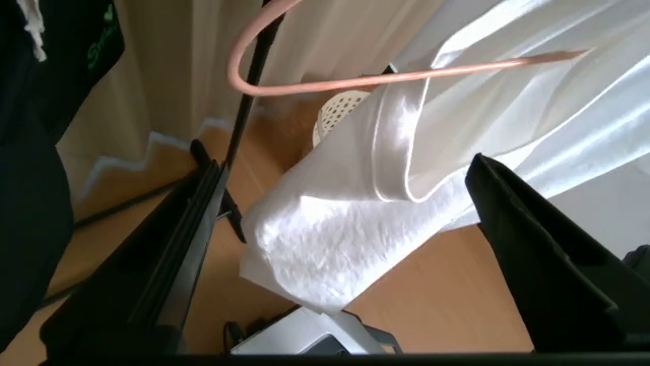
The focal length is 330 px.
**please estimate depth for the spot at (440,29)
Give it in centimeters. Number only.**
127.7

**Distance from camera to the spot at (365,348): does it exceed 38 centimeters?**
Yes

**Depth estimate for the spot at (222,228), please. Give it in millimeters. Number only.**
1118

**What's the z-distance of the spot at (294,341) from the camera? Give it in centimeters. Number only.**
83.6

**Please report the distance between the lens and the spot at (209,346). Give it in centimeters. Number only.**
97.0

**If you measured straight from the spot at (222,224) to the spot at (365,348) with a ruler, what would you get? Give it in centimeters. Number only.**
59.8

